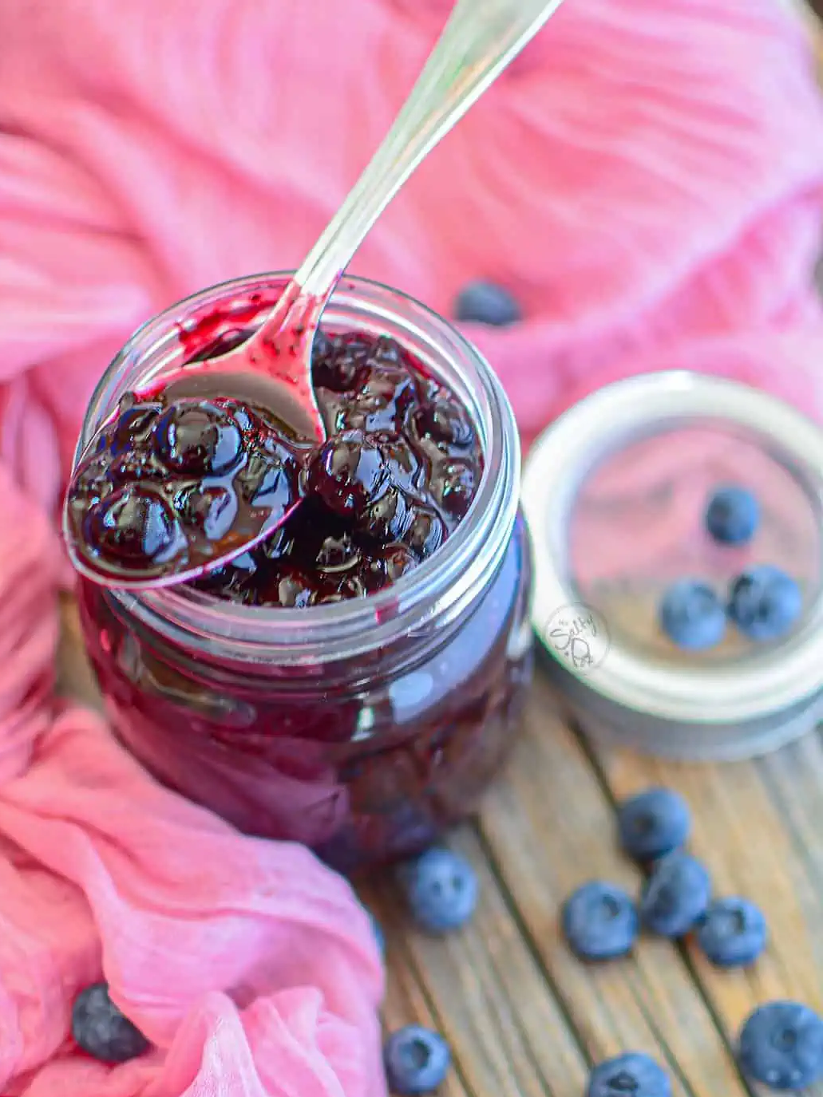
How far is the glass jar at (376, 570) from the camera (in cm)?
56.6
